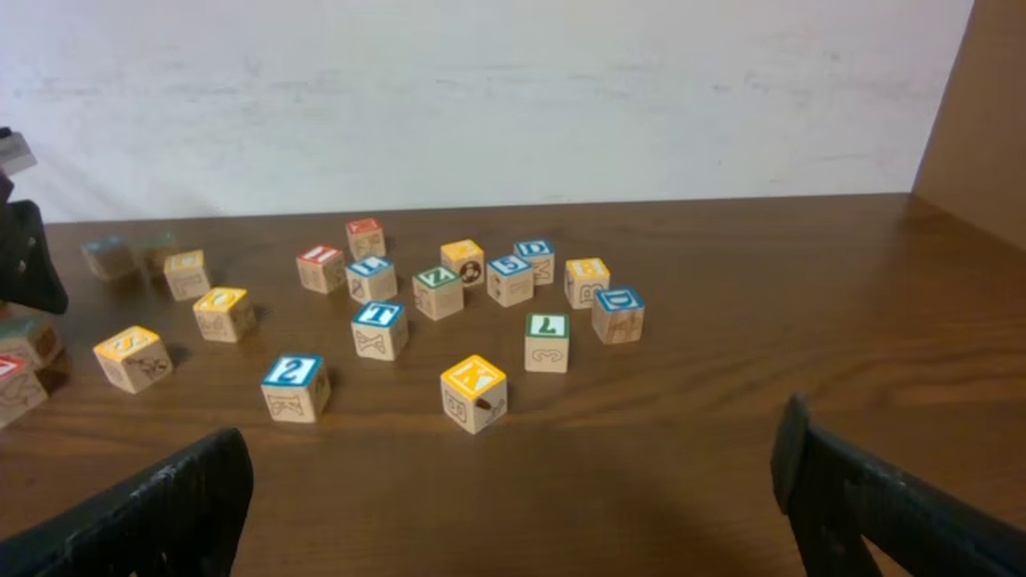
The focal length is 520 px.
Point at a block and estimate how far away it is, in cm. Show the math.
Location: (475, 401)
Edge pixels: (446, 411), (503, 375)
Size in pixels = √((503 − 446)² + (411 − 375)²) = 67 px
True size ≈ 4.3 cm
Depth = focal length × true size ÷ size in pixels = 520 × 4.3 ÷ 67 = 33.4 cm
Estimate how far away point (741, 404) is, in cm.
33.9
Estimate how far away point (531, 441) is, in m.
0.314
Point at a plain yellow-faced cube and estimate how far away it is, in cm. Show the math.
Location: (585, 278)
Edge pixels: (587, 258), (587, 306)
Size in pixels = 306 − 258 = 48 px
True size ≈ 4.0 cm
Depth = focal length × true size ÷ size in pixels = 520 × 4.0 ÷ 48 = 43.3 cm
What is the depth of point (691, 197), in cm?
63.8
